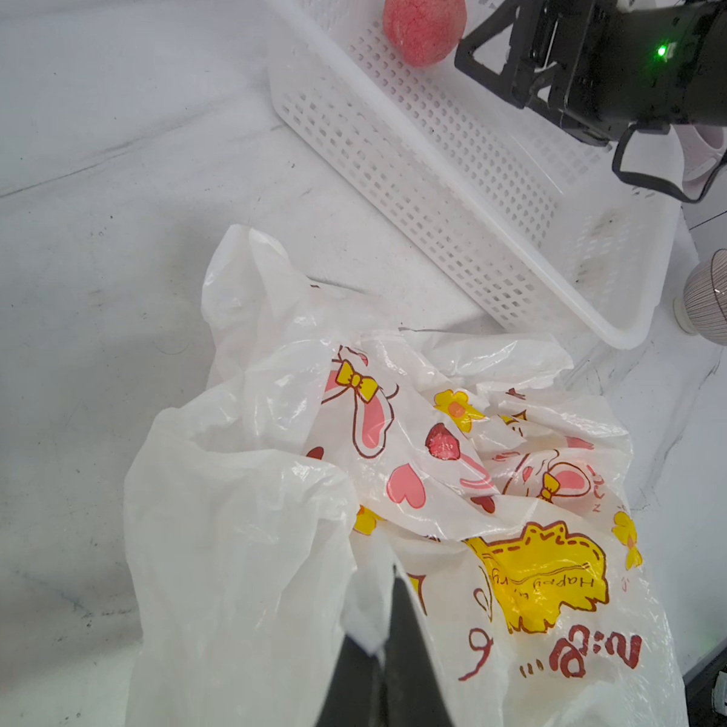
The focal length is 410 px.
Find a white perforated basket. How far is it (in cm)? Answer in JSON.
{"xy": [512, 203], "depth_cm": 42.1}
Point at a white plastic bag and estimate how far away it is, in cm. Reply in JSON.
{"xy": [488, 480], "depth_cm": 23.7}
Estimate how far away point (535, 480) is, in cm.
26.7
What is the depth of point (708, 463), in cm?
47.9
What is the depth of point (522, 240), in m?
0.285
